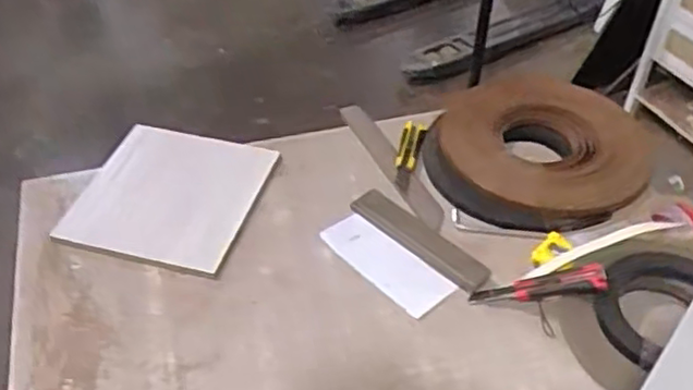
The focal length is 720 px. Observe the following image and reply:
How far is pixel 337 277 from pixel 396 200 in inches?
6.90

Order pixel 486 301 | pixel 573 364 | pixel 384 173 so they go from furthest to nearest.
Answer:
pixel 384 173, pixel 486 301, pixel 573 364

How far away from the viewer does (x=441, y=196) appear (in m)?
1.159

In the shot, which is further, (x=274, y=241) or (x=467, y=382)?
(x=274, y=241)

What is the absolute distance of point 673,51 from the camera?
262.3 centimetres

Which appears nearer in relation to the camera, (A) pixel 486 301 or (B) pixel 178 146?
(A) pixel 486 301

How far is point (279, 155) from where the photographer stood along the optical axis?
47.76 inches

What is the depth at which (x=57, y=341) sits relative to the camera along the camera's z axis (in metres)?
0.967

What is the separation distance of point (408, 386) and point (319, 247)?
252mm

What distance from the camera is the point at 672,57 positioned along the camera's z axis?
2.641m

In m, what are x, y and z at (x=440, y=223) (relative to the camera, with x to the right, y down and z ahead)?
(0.145, 0.044, 1.117)

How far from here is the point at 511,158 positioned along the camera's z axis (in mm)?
1245

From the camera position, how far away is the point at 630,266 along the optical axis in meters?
1.008

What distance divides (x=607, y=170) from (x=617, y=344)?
36.4 cm

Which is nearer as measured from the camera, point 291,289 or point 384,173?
point 291,289

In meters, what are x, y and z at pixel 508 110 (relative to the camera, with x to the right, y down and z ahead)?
(0.292, -0.152, 1.306)

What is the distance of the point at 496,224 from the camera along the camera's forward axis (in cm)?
113.5

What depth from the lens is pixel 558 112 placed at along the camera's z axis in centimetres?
125.4

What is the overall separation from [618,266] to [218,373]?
566mm

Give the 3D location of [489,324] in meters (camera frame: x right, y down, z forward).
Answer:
(0.198, 0.178, 1.000)

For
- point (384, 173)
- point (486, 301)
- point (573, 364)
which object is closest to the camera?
point (573, 364)

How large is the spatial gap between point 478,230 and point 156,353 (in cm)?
51.1

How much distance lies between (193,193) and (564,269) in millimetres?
572
